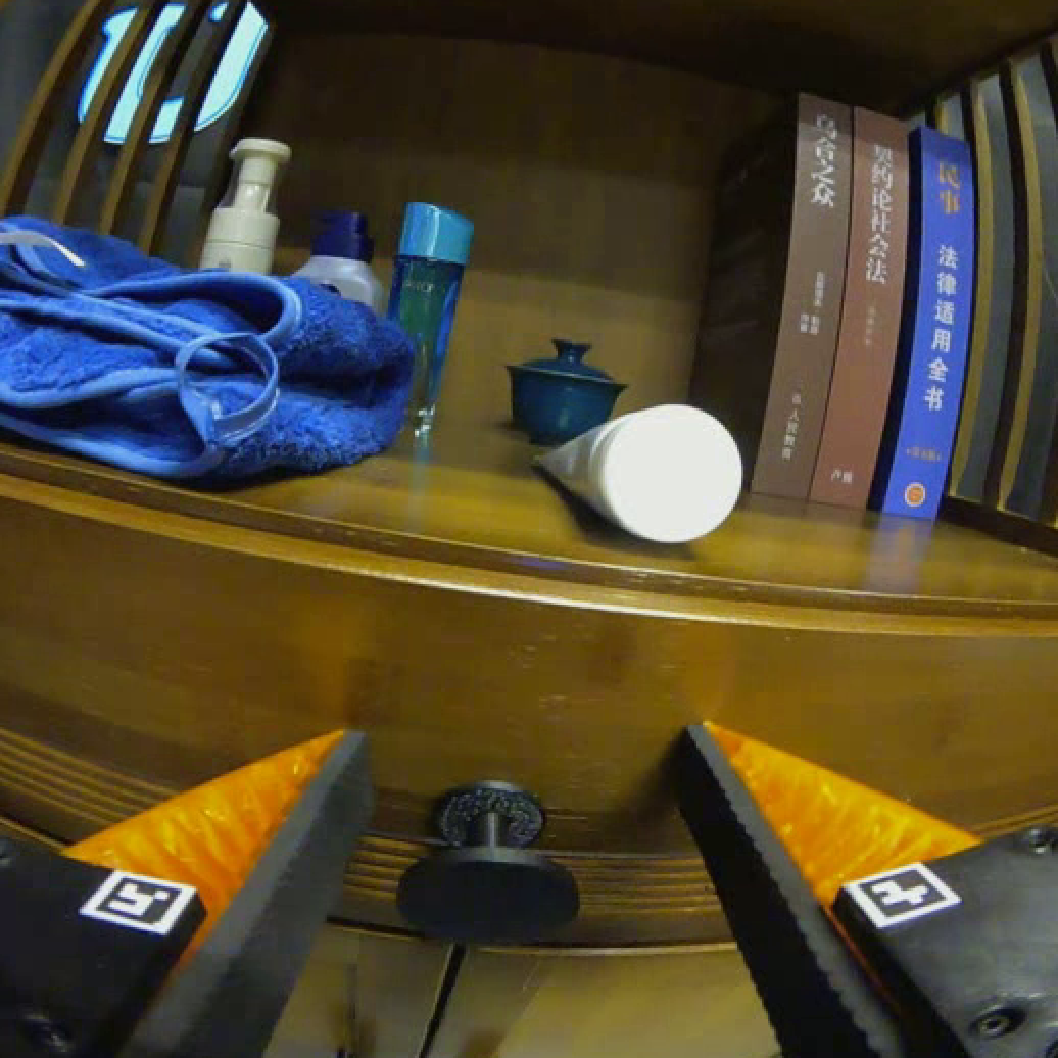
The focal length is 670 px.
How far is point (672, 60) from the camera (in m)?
0.428
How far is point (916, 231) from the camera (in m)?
0.312
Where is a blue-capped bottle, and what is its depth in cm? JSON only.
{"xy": [429, 295], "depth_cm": 34.5}
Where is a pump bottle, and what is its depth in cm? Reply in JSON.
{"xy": [246, 209], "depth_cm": 33.7}
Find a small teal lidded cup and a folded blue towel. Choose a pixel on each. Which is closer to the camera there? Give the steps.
Small teal lidded cup: pixel (564, 393), depth ≈ 37.3 cm
Folded blue towel: pixel (129, 356), depth ≈ 15.2 cm
Depths: 15.2 < 37.3
Answer: folded blue towel
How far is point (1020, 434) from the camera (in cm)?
29.4
